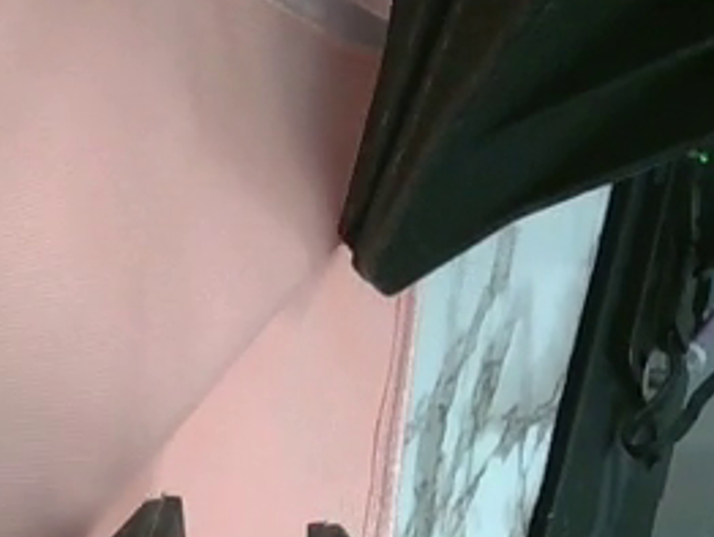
In camera coordinates, the spot at pixel column 440, row 42 has a depth of 17.7 cm.
In camera coordinates, the spot at pixel column 557, row 377 has a depth of 36.5 cm.
In camera coordinates, the spot at pixel column 306, row 287 has a depth of 21.8 cm.
In camera coordinates, the spot at pixel column 671, row 516 has a depth of 51.0 cm.
In camera coordinates, the spot at pixel column 104, row 314 has a depth of 16.7 cm.
